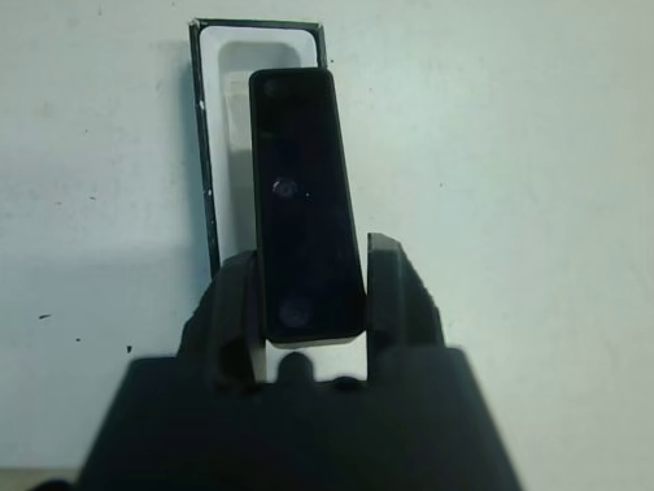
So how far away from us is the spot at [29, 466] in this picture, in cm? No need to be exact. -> 12
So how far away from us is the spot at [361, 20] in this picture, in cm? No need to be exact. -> 18
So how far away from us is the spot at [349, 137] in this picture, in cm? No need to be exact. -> 17
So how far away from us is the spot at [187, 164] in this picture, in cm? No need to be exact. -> 15
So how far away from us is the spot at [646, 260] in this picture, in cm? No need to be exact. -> 21
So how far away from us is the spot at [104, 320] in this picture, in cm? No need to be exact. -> 14
